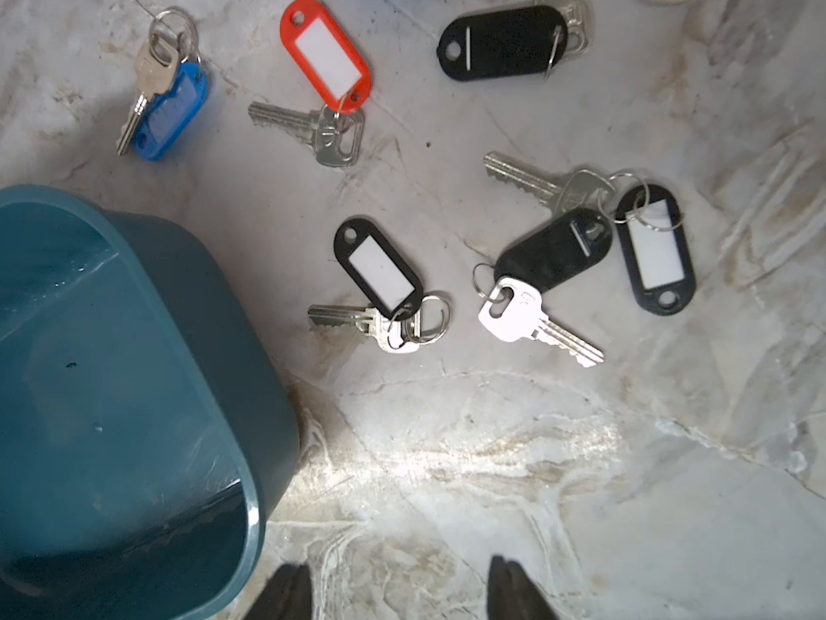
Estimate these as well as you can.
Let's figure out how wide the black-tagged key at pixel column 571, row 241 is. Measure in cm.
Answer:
2.2
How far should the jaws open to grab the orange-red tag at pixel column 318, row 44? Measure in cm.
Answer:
2.2
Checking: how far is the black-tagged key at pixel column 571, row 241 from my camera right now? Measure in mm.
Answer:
192
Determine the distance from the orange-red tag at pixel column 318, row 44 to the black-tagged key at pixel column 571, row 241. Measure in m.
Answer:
0.127
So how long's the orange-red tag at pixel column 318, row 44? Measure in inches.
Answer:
1.9
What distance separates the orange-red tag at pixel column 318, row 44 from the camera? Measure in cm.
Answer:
19.8
